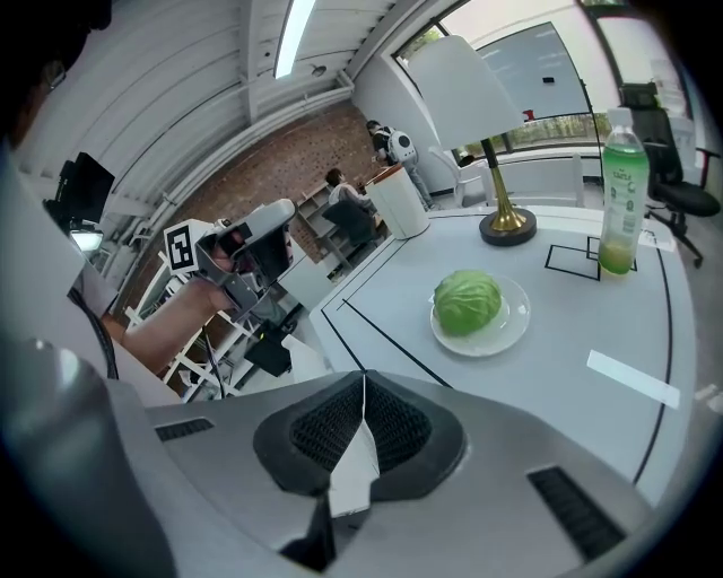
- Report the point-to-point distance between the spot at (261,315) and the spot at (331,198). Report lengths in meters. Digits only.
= 1.79
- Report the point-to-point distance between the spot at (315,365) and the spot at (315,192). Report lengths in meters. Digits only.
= 2.76
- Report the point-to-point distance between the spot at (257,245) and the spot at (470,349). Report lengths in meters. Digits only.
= 0.32
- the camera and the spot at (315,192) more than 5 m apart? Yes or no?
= No.
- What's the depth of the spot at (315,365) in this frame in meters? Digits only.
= 0.36
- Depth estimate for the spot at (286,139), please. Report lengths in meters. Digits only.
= 2.07
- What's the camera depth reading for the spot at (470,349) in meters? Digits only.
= 0.20
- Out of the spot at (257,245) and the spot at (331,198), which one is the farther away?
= spot at (331,198)
